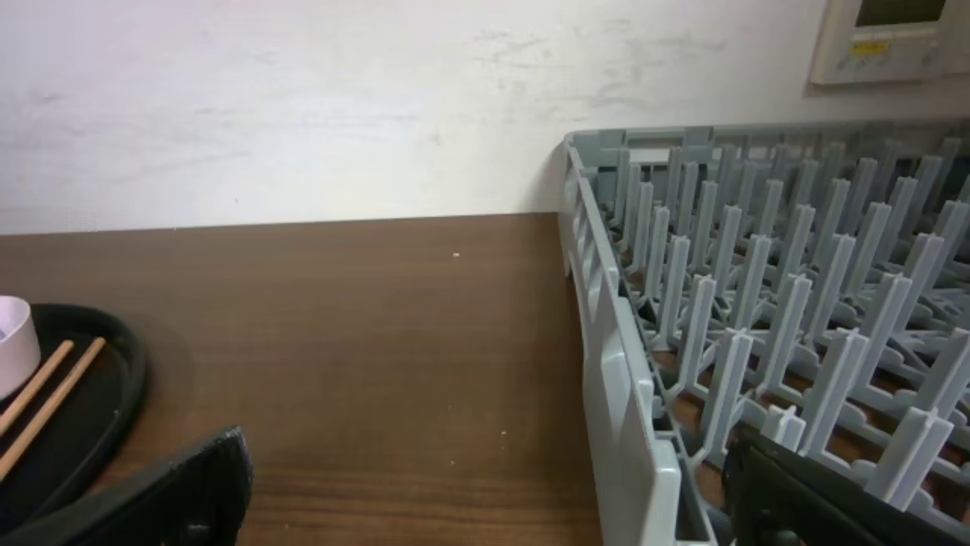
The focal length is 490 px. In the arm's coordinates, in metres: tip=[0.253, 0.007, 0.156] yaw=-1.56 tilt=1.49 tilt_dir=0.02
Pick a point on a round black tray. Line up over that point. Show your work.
Round black tray: pixel (62, 463)
Going straight down, the gripper lands: below the image
Error right in the image ≈ -0.275 m
Error up in the image ≈ 0.139 m
Image right, in the arm's axes = (cos(yaw), sin(yaw)) = (cos(-1.56), sin(-1.56)) = (0.011, -1.000)
Image up, in the arm's axes = (-sin(yaw), cos(yaw)) = (1.000, 0.011)
Move = error right · image right + error up · image up = -0.275 · (0.011, -1.000) + 0.139 · (1.000, 0.011) = (0.136, 0.277) m
Target = tip + move = (0.253, 0.007) + (0.136, 0.277) = (0.389, 0.284) m
Distance to move = √(0.136² + 0.277²) = 0.309 m
Already lined up (within 0.02 m)? 0.309 ≥ 0.02, so no
